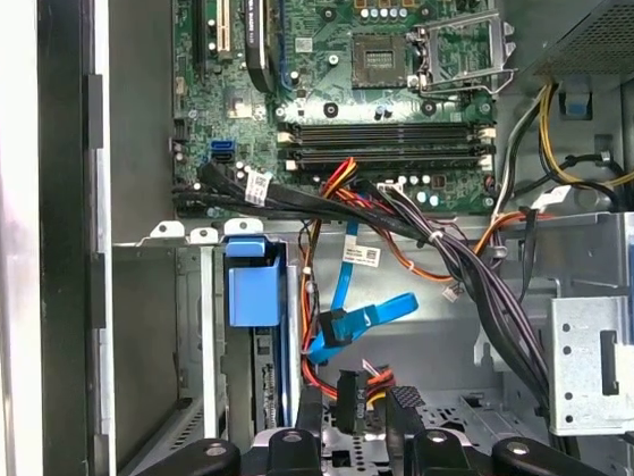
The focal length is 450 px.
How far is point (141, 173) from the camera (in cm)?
26.9
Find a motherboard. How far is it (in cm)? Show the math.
Pixel: (364, 71)
Opposite edges: (175, 86), (497, 86)
Apparent span = 497 − 175 = 322 px
Physical span ≈ 24.2 cm
Distance from the camera = focal length × physical span ÷ apparent span = 450 × 24.2 ÷ 322 = 33.8 cm
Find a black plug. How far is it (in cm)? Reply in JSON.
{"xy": [347, 393], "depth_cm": 18.0}
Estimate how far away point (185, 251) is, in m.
0.356
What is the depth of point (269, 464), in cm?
10.3
